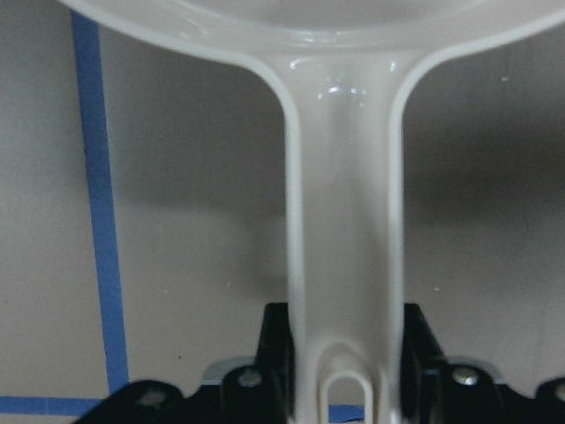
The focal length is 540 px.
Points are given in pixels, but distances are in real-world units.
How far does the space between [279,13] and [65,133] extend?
9.7cm

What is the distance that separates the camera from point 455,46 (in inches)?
5.62

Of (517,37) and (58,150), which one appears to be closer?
(517,37)

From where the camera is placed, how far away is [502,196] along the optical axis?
0.214 m

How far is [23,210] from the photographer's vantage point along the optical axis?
0.228 meters

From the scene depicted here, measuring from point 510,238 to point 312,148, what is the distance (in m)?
0.108

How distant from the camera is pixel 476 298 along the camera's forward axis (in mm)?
228

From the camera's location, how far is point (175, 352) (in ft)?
0.800

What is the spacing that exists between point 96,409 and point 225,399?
0.077 feet

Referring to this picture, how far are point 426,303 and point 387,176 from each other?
3.75 inches

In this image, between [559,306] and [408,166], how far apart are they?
9.1cm

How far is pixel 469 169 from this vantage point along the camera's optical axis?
211 mm

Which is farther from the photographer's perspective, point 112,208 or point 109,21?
point 112,208

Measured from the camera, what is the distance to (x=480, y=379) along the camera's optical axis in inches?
4.22

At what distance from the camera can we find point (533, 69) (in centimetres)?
19.9

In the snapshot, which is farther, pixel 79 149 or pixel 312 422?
pixel 79 149

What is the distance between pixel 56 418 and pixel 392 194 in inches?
7.86

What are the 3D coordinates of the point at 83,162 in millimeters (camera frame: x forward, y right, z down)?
(220, -80, -20)

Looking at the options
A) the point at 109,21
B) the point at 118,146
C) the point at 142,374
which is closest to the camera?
the point at 109,21

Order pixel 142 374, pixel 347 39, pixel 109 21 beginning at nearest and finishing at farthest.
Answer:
1. pixel 109 21
2. pixel 347 39
3. pixel 142 374

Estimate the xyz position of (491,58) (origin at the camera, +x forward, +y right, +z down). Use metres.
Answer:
(0.199, 0.079, -0.058)

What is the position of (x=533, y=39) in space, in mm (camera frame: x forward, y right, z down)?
(197, 94, -65)

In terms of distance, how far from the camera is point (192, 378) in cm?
24.7
